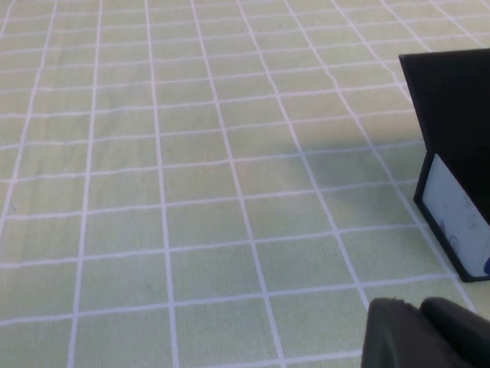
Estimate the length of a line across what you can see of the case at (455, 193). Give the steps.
Actual size ≈ 12.1 cm
Edge pixels: (445, 52), (462, 279)
Size in pixels = √((462 - 445)² + (279 - 52)²) = 228 px
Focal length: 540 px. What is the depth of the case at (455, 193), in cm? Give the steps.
Distance = focal length · actual size / size in pixels = 540 · 12.1 / 228 = 28.7 cm
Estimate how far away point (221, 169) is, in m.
0.37
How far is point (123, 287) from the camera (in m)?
0.30
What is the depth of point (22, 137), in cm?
41.0
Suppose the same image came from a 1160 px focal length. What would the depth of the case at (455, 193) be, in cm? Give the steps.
Distance = focal length · actual size / size in pixels = 1160 · 12.1 / 228 = 61.6 cm
